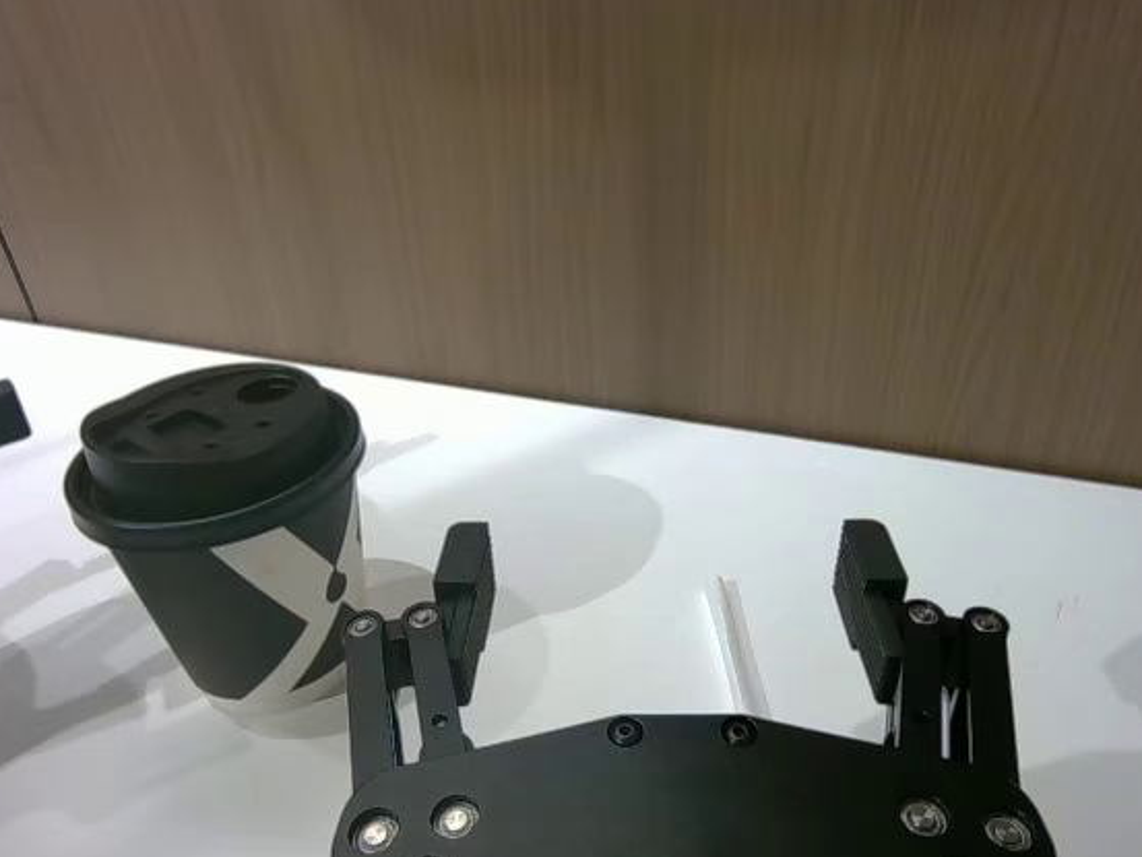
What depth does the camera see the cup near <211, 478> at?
The camera is 22.8 centimeters from the cup near <211, 478>.
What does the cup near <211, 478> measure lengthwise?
around 11.2 centimeters
